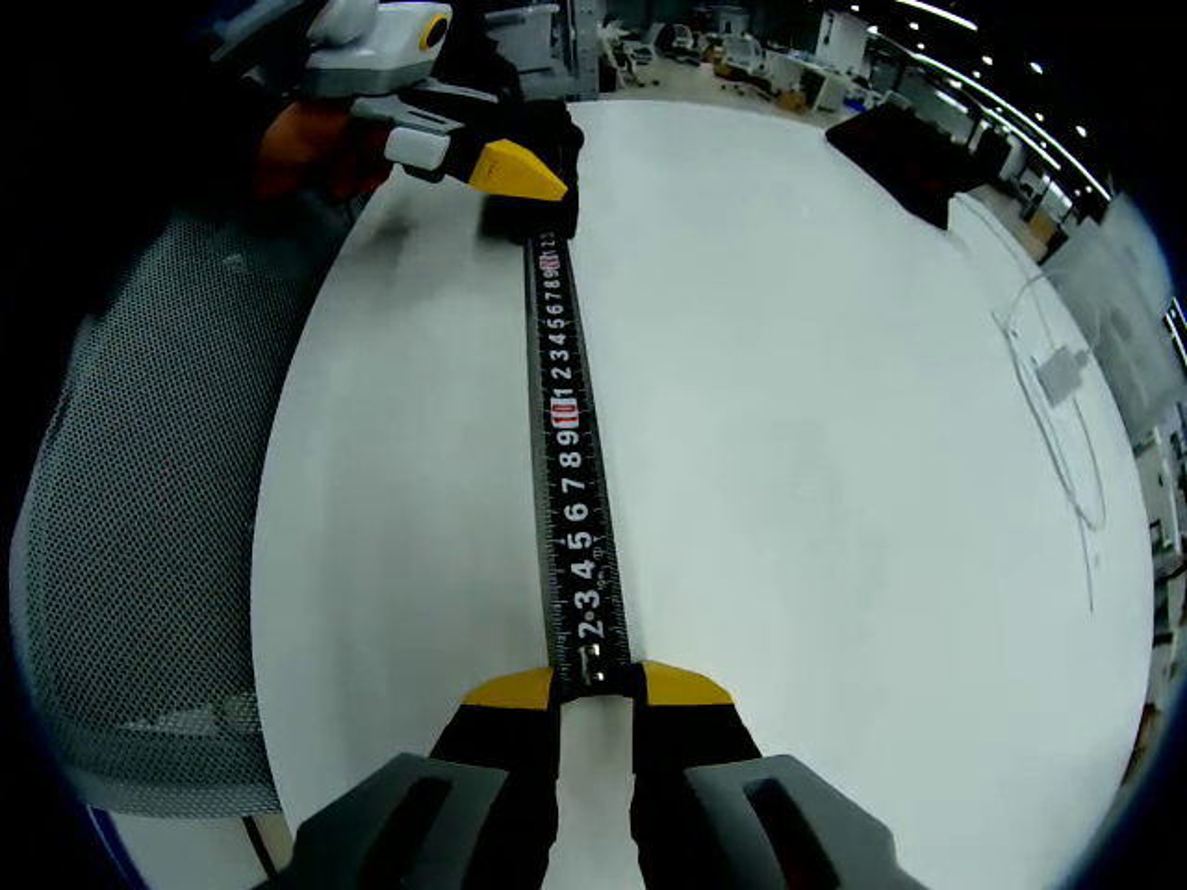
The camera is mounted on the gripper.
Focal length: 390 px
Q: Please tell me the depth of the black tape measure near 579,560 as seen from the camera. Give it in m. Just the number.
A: 0.119
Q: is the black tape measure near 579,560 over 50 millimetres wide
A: no
